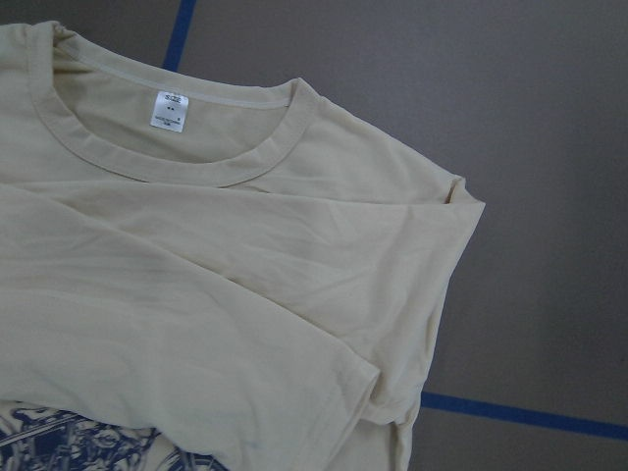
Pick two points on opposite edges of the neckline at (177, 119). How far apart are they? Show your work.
Real size ≈ 17.7 cm
Edge pixels: (28, 84), (293, 146)
Size in the image = √((293 - 28)² + (146 - 84)²) = 272 px
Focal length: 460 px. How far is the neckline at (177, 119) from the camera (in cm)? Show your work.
Distance from the camera = focal length × real size / size in the image = 460 × 17.7 / 272 = 29.9 cm
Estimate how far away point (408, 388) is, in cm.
30.3
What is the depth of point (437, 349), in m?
0.314
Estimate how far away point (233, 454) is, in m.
0.277
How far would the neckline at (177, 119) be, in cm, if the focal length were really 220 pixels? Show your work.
Distance from the camera = focal length × real size / size in the image = 220 × 17.7 / 272 = 14.3 cm
